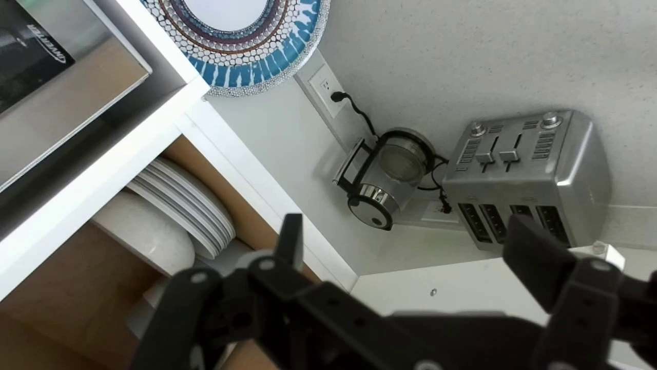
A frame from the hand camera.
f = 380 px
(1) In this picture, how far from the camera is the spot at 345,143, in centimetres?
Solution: Approximately 105.9 centimetres.
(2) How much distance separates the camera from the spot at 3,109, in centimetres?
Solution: The camera is 31.1 centimetres from the spot at 3,109.
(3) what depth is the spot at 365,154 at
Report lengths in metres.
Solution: 1.042 metres from the camera.
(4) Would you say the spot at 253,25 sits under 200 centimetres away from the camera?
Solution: yes
